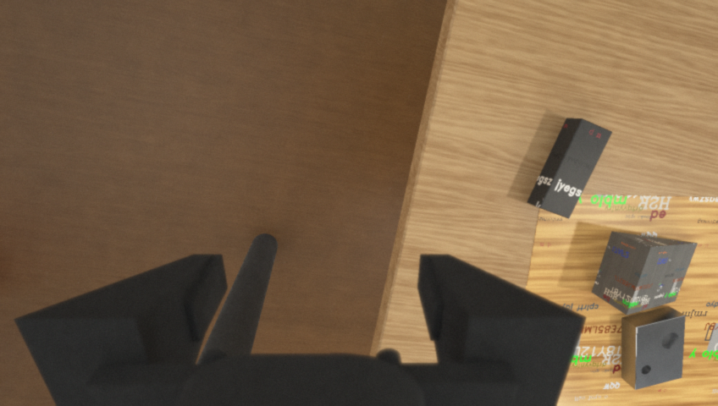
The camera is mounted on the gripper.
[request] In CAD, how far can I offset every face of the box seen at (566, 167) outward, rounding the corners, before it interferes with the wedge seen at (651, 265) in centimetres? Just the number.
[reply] 7
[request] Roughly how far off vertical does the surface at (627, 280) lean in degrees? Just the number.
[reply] 0
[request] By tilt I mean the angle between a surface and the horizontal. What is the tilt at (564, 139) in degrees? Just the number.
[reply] 90
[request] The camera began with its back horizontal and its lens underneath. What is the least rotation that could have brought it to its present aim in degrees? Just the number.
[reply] 16
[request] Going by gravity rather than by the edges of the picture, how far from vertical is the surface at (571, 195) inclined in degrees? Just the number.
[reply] 90
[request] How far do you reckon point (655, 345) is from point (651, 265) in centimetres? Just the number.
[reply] 12
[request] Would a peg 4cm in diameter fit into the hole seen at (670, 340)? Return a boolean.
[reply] False
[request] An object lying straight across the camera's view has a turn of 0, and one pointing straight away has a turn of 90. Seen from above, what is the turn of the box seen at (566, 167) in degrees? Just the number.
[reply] 69
